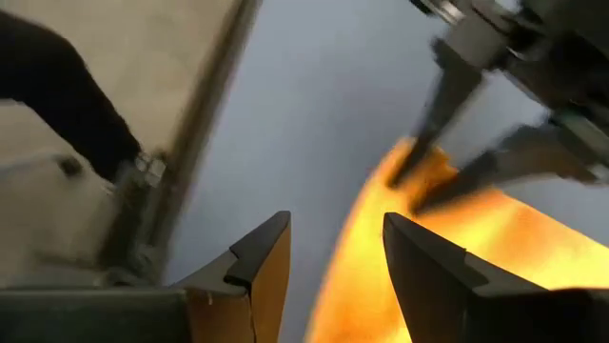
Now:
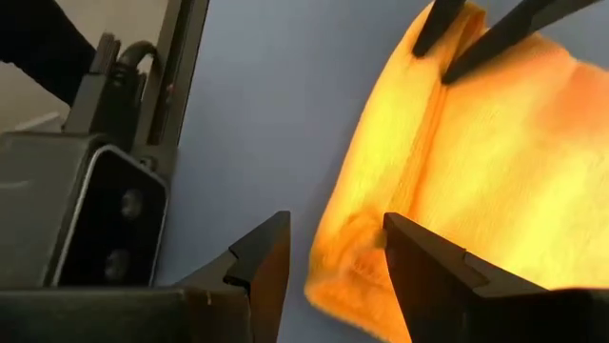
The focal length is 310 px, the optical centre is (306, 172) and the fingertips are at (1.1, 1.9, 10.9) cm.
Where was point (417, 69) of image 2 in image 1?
[389, 198]
